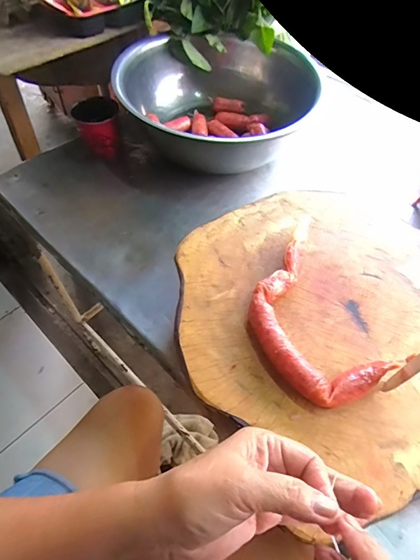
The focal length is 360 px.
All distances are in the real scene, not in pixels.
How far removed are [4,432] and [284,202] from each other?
104.3cm

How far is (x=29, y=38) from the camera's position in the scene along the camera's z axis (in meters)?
0.710

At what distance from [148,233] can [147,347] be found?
0.194 meters

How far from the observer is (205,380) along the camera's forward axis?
0.371 meters

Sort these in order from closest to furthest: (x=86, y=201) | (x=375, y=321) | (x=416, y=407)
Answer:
(x=416, y=407)
(x=375, y=321)
(x=86, y=201)

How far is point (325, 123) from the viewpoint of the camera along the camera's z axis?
0.715m

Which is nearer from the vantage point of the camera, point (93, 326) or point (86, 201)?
point (86, 201)

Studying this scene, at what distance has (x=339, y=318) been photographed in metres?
0.417

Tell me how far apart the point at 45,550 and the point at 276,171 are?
0.651 m

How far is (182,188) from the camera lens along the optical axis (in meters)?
0.681

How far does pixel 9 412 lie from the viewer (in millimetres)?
1097

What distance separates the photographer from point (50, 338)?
47.12 inches

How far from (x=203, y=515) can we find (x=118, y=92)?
0.625m

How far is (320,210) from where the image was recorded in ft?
1.687

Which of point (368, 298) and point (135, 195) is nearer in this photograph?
point (368, 298)

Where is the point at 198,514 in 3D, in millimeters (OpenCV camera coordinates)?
(-7, 138, 214)

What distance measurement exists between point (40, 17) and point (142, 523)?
889 mm

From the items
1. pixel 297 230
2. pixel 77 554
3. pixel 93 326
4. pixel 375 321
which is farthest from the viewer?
pixel 93 326

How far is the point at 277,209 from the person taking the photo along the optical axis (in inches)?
20.23

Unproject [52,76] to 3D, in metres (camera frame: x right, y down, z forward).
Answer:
(-0.339, -0.440, 0.786)

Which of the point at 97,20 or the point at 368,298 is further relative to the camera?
the point at 97,20

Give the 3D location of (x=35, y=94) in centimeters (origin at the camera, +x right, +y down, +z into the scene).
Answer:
(-105.2, -111.8, 220.3)

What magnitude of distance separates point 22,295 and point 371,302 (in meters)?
1.324
